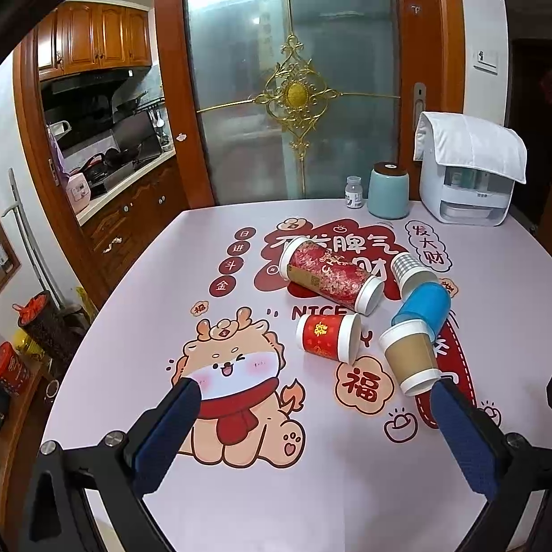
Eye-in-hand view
If this picture were rotated 180 degrees, would the long red patterned cup at pixel <308, 265> end up to the right or left of the blue cup at pixel <427, 303>? -> Right
Suppose the left side of the image were blacked out. Would the teal canister be hidden? -> No
If something were placed exactly halfway between the long red patterned cup at pixel <308, 265> and the blue cup at pixel <427, 303>, would it appear to the left of the long red patterned cup at pixel <308, 265>? -> No
If you pan a magnifier downward starting at the photo's top edge, which of the blue cup at pixel <427, 303> or the teal canister does it pass over first? -> The teal canister
If an editor dragged the two together until they overlapped, respecting occlusion by depth, which of the teal canister or the long red patterned cup at pixel <308, 265> would get covered? -> The teal canister
